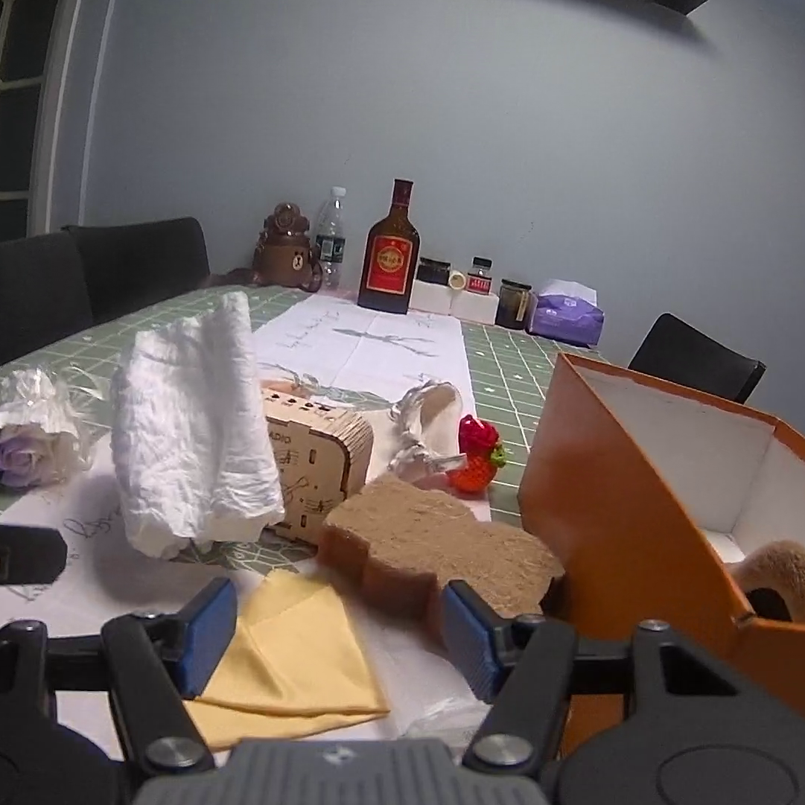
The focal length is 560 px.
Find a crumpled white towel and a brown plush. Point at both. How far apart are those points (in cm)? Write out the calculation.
Crumpled white towel: pixel (193, 432), depth ≈ 26.0 cm
Brown plush: pixel (787, 567), depth ≈ 16.6 cm
Offset in the image plane ≈ 25.5 cm
Depth offset = 26.0 - 16.6 = 9.4 cm
Straight-line distance = √(offset in the image plane² + depth offset²) = √(25.5² + 9.4²) = 27.2 cm
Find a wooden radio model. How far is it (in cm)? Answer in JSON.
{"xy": [318, 456], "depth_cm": 28.4}
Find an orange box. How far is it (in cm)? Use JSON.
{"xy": [632, 522], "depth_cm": 18.7}
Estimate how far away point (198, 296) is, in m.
0.90
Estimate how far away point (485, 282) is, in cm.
103.0
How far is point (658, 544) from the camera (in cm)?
16.2
